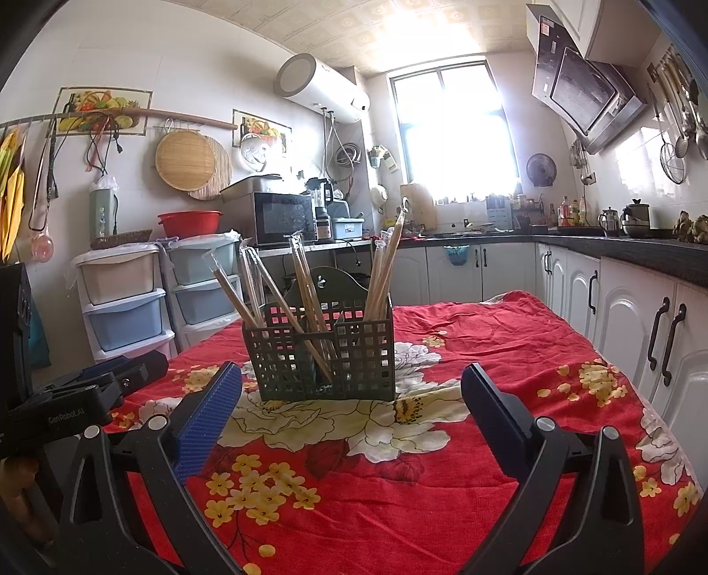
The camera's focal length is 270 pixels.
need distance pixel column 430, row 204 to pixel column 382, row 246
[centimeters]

225.3 cm

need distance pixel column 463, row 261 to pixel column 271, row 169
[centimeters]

147.9 cm

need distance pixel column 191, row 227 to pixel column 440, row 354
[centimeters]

102.2 cm

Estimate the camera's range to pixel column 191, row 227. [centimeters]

94.4 cm

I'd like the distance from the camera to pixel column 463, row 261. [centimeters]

179.2 cm

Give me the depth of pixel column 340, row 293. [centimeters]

35.6 cm

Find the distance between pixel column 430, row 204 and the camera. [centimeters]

235.5 cm

